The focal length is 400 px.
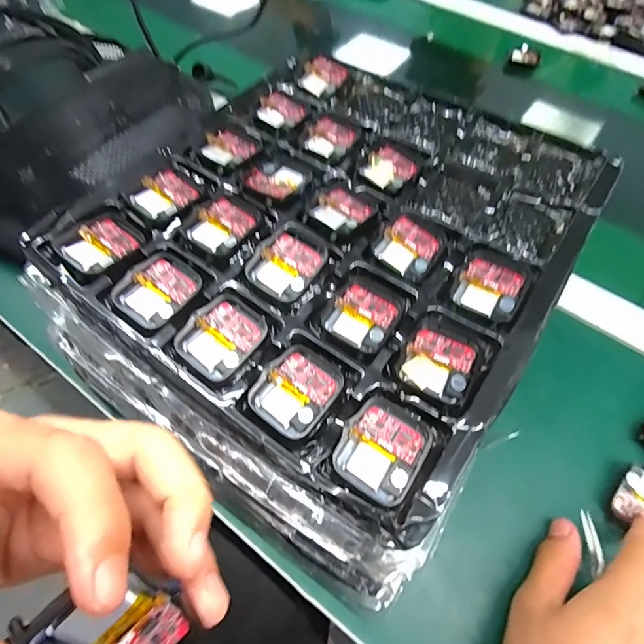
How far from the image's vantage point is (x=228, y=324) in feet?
0.72

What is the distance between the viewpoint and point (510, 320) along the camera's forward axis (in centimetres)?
21.6

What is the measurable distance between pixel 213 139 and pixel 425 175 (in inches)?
6.03

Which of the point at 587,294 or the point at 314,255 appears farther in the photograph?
the point at 587,294

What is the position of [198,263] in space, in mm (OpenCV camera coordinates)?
(-73, -35, 238)

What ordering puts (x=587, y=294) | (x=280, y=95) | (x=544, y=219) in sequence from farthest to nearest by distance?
(x=587, y=294), (x=280, y=95), (x=544, y=219)

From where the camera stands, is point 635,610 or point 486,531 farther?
point 486,531

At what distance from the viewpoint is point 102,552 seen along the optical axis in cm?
10.3

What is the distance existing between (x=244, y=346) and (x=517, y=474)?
8.36 inches

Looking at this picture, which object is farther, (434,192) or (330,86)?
(330,86)

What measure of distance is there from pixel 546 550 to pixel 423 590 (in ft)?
0.26

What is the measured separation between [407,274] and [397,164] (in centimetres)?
9.5

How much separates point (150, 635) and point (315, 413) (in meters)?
0.10

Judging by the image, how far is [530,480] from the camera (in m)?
0.28

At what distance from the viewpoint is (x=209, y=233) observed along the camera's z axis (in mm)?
245

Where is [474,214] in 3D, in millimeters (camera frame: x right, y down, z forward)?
(102, -72, 267)

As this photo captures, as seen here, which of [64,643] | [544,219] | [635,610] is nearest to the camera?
[64,643]

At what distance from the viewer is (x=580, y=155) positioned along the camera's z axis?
0.28 metres

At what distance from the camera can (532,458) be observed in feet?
0.94

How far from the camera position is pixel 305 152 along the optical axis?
29.1 cm

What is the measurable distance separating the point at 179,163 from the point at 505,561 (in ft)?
1.12

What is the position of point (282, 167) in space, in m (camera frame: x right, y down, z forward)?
(-0.028, -0.108, 0.279)

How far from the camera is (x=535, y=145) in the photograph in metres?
0.28
